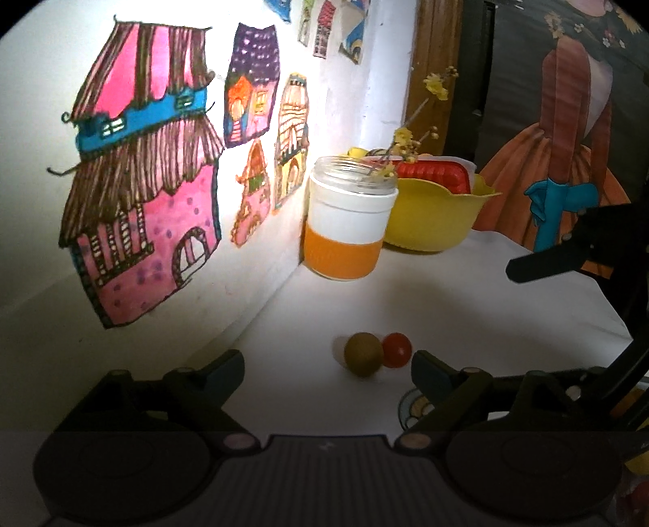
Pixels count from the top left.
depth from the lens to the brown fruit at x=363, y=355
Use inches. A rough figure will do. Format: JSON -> {"answer_in": 8}
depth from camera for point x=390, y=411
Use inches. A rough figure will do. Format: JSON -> {"answer_in": 7}
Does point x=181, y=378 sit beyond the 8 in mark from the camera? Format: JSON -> {"answer": false}
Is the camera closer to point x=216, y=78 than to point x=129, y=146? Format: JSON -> {"answer": false}
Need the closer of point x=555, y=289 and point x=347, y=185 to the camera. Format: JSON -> {"answer": "point x=347, y=185"}
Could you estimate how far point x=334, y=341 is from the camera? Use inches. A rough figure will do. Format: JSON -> {"answer_in": 9}
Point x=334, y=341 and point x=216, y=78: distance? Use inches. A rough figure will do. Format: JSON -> {"answer_in": 7}
